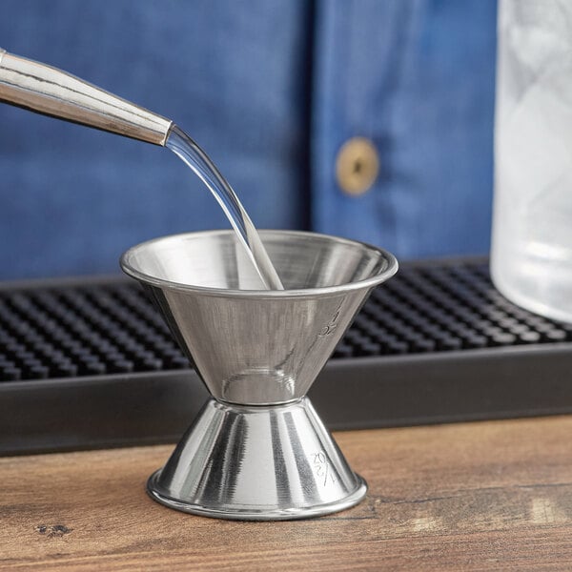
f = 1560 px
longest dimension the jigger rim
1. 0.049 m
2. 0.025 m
1
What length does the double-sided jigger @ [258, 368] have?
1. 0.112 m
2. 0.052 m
2
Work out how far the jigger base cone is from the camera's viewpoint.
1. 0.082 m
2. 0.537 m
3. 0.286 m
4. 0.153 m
3
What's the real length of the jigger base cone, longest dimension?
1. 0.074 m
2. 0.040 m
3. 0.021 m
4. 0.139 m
2
